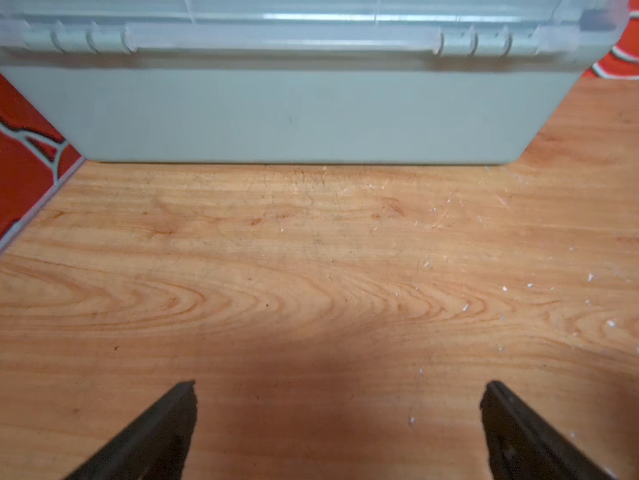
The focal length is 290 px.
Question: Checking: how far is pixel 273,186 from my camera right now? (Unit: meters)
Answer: 0.258

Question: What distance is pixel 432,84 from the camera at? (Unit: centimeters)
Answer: 19.4

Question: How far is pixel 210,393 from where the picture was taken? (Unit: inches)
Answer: 6.6

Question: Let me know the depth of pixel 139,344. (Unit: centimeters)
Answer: 18.5

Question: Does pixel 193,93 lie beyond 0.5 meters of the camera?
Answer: nope

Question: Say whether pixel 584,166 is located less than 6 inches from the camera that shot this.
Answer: nope

